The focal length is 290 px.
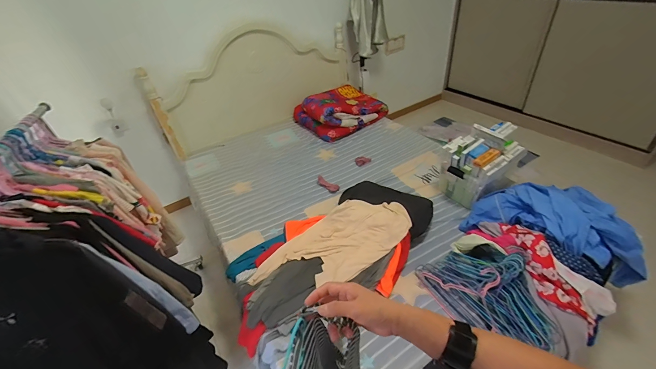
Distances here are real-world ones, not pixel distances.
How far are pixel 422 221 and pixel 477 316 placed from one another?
1.546 feet

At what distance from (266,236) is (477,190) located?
1.040 metres

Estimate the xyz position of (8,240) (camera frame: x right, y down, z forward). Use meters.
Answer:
(-0.792, 0.138, 0.729)

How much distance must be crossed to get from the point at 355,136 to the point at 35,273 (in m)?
1.795

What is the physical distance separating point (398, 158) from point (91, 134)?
74.33 inches

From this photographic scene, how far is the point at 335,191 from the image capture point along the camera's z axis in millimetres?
1668

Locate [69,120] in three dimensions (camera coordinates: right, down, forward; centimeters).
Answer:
(-149.5, -37.2, 170.3)

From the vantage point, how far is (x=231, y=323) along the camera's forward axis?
198.5cm

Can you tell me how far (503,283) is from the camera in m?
1.054

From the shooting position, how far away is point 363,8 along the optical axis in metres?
2.124

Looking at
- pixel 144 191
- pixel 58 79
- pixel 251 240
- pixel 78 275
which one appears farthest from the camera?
pixel 58 79

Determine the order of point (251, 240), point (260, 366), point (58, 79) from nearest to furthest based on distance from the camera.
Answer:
point (260, 366)
point (251, 240)
point (58, 79)

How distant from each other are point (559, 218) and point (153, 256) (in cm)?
153.8

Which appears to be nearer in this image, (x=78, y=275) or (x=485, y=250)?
(x=78, y=275)

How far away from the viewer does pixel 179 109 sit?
1.965 m

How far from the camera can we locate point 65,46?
1.568 metres

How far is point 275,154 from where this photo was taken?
2.025 m

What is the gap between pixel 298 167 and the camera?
6.284 feet

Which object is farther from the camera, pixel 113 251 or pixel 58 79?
pixel 58 79

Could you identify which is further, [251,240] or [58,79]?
[58,79]

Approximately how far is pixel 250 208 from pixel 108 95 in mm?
1091

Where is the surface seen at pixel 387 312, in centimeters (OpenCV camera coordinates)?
(8.5, 18.2, 41.9)

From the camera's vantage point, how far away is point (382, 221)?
1.289 meters
